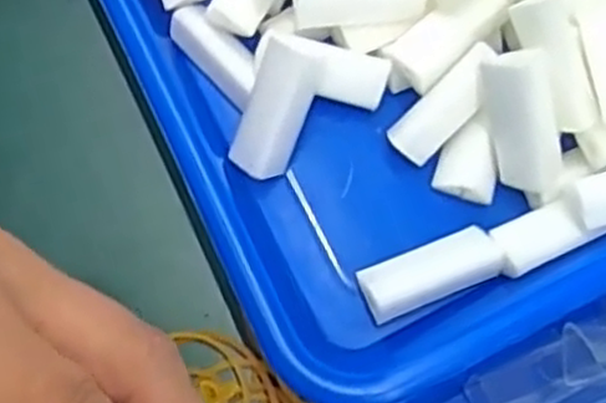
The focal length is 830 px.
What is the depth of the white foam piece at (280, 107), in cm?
28.1
